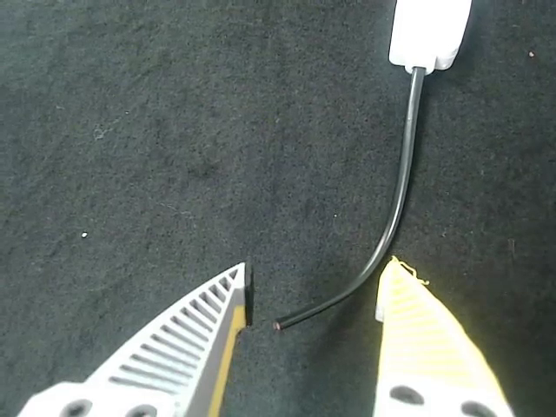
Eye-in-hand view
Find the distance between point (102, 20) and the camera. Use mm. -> approximately 215 mm
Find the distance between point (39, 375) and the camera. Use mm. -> approximately 168 mm
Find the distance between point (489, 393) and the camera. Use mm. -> approximately 77 mm
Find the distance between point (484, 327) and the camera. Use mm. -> approximately 145 mm
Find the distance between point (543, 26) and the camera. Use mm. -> approximately 172 mm
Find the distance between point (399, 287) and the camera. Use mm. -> approximately 119 mm
